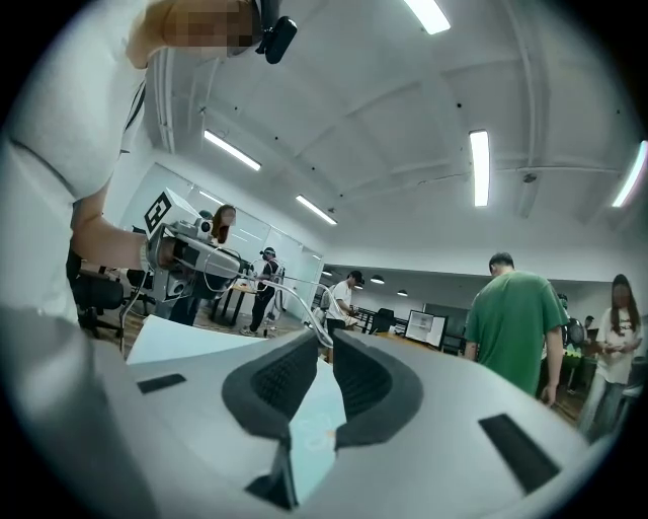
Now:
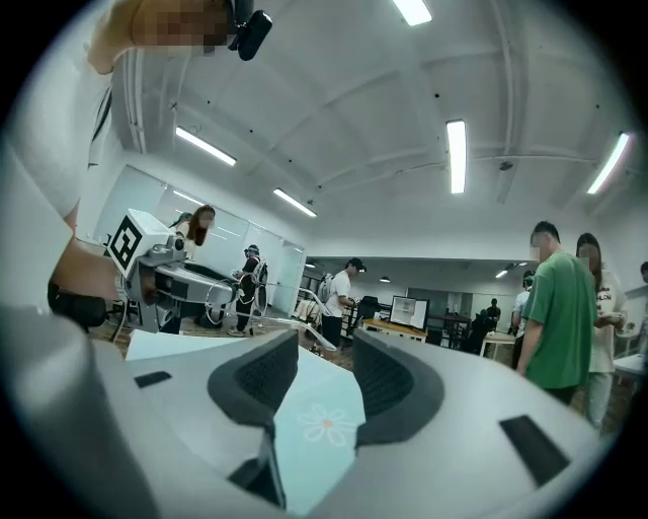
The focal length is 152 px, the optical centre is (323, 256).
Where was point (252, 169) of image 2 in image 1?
[276, 175]
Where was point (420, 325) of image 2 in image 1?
[436, 343]
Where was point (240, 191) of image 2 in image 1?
[263, 195]
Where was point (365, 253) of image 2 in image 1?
[382, 264]
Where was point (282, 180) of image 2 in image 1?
[305, 187]
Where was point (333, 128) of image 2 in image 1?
[356, 137]
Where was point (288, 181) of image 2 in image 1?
[310, 189]
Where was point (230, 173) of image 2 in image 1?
[254, 178]
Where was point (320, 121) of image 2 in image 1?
[344, 130]
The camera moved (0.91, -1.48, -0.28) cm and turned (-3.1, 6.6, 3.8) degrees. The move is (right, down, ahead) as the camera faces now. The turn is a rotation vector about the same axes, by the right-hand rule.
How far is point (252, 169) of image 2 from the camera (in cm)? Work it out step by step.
Same point in image 1: (276, 175)
Lens distortion: too large to triangulate
Depth: about 338.6 cm
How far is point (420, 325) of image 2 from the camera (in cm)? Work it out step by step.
Same point in image 1: (436, 343)
Lens distortion: too large to triangulate
Depth: about 169.2 cm
